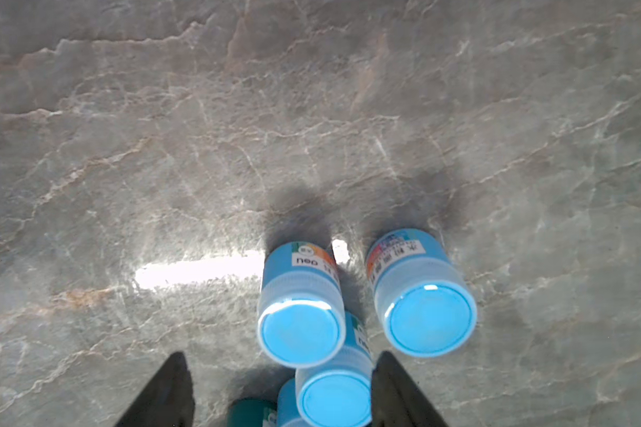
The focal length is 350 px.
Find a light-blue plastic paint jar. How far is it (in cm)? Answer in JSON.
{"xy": [424, 302], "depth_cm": 12.6}
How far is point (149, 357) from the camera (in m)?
0.183
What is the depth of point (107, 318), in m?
0.176
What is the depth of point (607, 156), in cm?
13.9
